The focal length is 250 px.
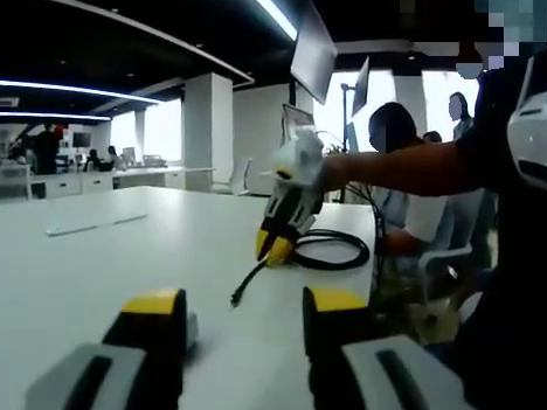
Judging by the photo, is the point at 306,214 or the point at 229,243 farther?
the point at 229,243

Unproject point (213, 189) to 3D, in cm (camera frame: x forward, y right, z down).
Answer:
(380.6, -94.3, -23.4)

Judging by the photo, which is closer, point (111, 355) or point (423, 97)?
point (111, 355)

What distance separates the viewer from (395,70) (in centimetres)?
394.9

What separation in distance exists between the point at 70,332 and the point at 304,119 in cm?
117.3

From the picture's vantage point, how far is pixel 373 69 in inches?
161.97

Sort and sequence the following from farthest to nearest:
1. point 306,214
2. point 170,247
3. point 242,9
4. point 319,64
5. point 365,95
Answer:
point 242,9 > point 365,95 > point 319,64 > point 170,247 > point 306,214

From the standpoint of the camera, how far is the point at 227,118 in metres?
4.633

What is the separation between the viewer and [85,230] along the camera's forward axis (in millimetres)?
440

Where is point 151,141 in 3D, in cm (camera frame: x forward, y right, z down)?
(572.9, -316.5, -161.0)

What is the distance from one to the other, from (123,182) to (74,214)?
2798 mm

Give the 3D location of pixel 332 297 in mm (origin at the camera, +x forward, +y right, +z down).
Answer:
(104, 27, 42)

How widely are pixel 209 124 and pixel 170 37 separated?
1.845m

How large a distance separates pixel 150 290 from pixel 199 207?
53.7 cm

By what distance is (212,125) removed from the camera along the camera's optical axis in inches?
167.42

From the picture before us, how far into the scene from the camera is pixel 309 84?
0.978 meters

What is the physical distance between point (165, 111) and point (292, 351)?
649.7 cm

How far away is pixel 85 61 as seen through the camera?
2.695 m

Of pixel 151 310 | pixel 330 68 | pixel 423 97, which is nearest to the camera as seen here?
pixel 151 310

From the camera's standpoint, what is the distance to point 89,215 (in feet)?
1.833

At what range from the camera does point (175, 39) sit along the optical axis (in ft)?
8.864

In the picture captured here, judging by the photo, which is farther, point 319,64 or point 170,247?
point 319,64

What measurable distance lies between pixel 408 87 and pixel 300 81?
4.363 m
